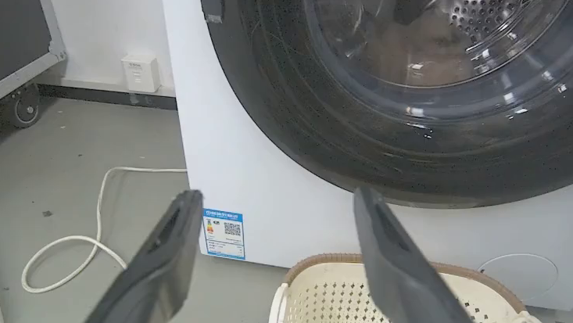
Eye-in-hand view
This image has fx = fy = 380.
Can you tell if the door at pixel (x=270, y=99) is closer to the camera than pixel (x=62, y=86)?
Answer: Yes
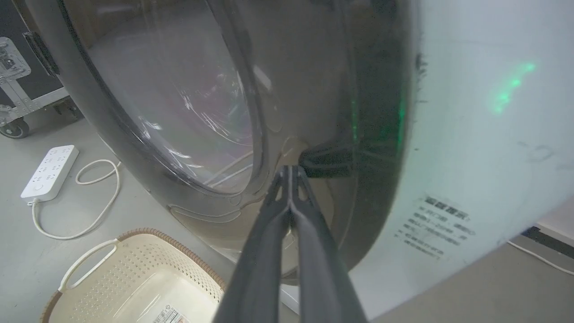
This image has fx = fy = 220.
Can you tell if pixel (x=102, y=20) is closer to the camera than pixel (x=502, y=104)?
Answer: No
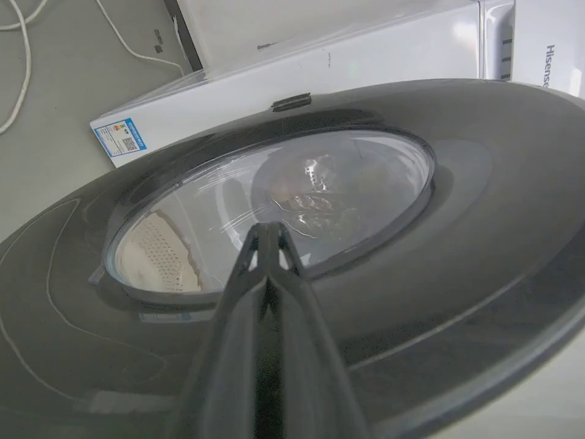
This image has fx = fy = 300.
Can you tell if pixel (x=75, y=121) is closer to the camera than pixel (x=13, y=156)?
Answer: No
